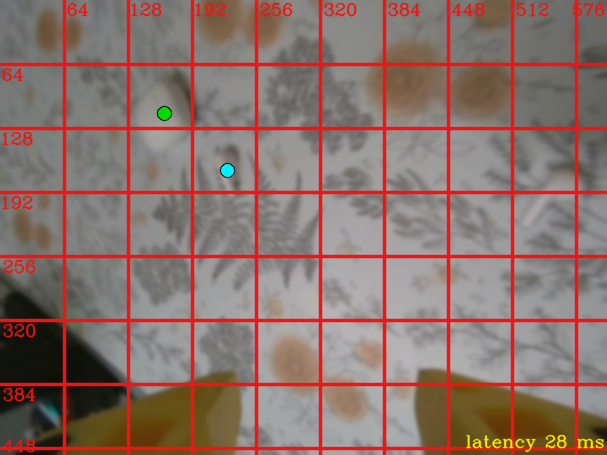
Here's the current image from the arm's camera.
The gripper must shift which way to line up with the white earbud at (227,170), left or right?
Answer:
Left.
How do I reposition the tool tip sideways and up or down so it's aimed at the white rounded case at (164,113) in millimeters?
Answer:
113 millimeters to the left, 36 millimeters up.
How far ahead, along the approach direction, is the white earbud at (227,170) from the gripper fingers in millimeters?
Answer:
196 millimeters.
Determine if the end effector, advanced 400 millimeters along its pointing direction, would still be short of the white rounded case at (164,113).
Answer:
No.
